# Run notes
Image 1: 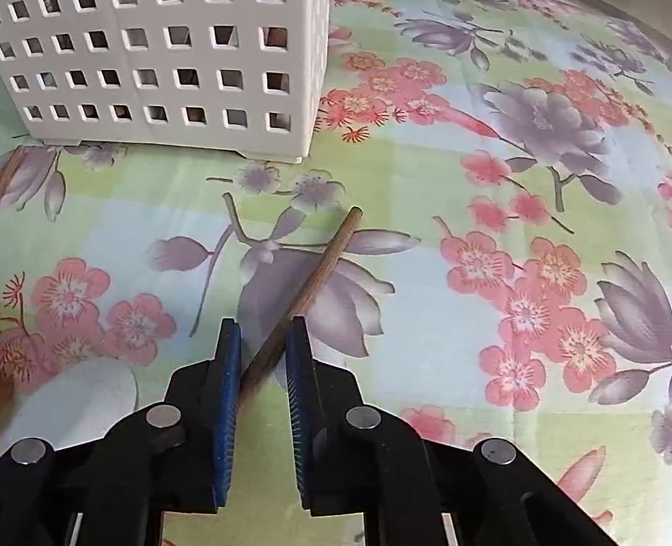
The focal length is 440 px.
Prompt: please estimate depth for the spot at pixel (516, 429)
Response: 12.4 centimetres

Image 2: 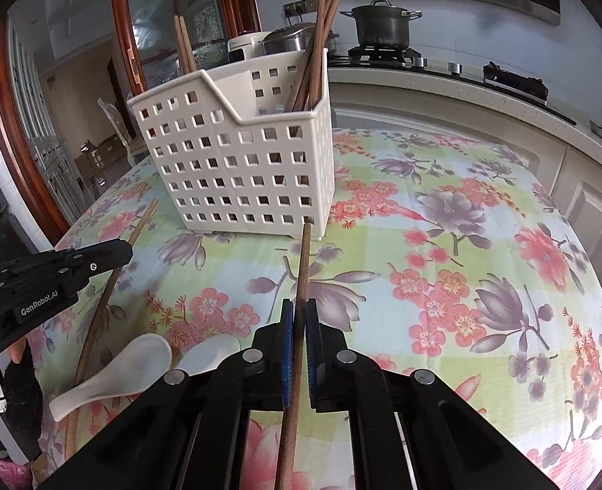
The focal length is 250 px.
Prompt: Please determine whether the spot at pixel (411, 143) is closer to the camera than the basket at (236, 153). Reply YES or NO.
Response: NO

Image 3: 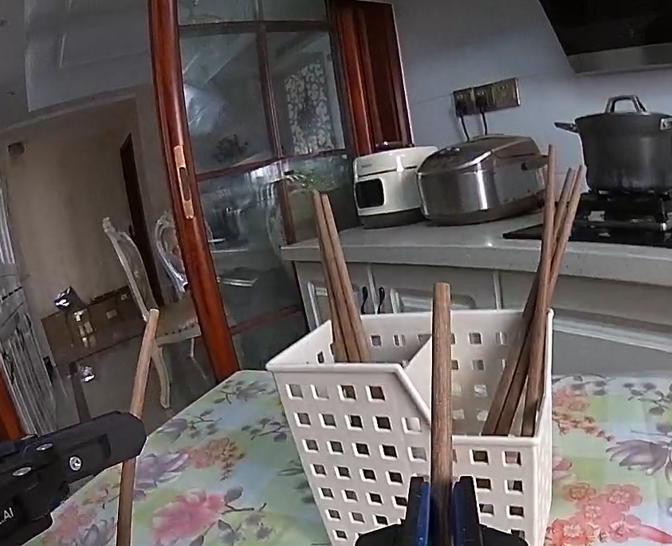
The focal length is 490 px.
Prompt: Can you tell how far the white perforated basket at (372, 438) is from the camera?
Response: 25.4 centimetres

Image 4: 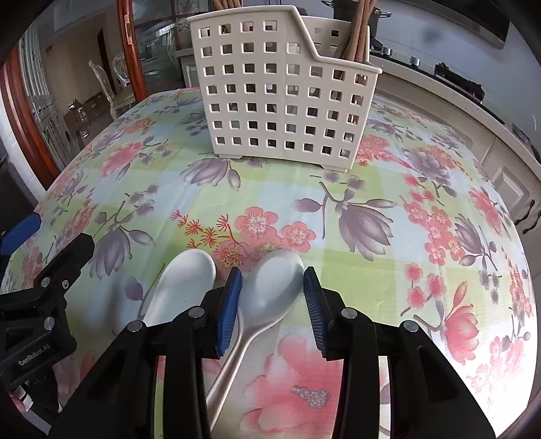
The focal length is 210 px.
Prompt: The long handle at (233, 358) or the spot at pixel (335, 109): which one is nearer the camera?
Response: the long handle at (233, 358)

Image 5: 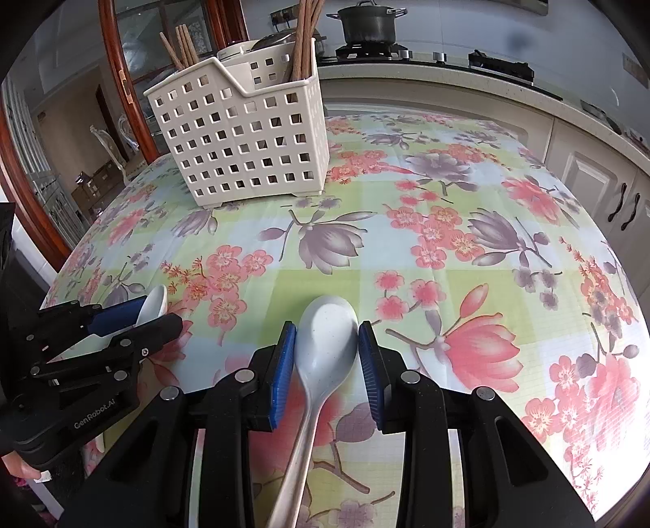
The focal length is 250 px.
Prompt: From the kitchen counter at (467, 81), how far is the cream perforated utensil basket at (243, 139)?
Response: 52.9 centimetres

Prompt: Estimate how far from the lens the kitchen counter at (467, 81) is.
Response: 37.5 centimetres

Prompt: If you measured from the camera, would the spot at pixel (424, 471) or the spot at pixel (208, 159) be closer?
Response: the spot at pixel (424, 471)

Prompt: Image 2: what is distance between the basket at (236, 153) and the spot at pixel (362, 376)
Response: 15.6 centimetres

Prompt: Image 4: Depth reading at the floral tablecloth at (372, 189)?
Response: 18.2 centimetres

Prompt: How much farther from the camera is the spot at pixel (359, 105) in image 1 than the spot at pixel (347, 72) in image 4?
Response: 8.8 centimetres

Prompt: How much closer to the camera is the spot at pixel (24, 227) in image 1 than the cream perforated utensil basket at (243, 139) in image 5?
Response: 3.4 centimetres

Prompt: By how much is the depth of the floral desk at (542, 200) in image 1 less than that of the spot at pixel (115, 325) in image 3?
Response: 524.8 centimetres

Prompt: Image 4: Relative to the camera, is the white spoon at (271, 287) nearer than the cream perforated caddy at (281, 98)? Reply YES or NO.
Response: YES

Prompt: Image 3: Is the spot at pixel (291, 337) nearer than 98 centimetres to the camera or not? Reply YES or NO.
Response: NO

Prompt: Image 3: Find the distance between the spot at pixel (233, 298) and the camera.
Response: 159.5 centimetres

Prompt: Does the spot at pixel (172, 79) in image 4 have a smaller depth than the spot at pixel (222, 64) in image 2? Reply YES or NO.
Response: YES

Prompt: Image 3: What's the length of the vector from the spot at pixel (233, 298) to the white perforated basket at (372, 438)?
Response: 138.7 centimetres

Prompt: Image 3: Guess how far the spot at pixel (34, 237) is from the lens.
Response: 492.7 centimetres

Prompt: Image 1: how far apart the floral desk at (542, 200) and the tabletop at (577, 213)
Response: 1.9 centimetres

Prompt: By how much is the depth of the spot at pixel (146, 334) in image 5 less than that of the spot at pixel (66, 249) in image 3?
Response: 509.6 centimetres

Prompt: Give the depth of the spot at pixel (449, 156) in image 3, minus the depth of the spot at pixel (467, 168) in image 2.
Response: 89.3 centimetres

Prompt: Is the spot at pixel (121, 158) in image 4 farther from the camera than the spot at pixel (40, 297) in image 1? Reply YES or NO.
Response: YES

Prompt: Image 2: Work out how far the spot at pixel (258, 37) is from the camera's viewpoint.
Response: 90.7 centimetres

